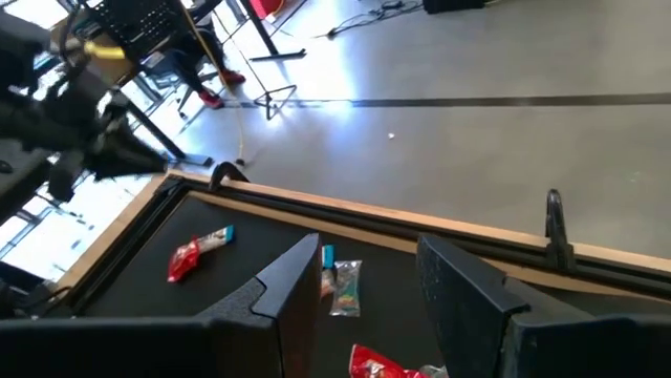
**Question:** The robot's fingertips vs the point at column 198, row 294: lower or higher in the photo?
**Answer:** Higher

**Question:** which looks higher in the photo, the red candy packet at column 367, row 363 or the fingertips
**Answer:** The fingertips

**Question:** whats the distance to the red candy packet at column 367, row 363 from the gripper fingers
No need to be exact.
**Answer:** About 30 cm

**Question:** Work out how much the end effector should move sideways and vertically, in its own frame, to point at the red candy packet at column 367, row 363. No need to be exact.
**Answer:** Right by 2 cm and down by 25 cm

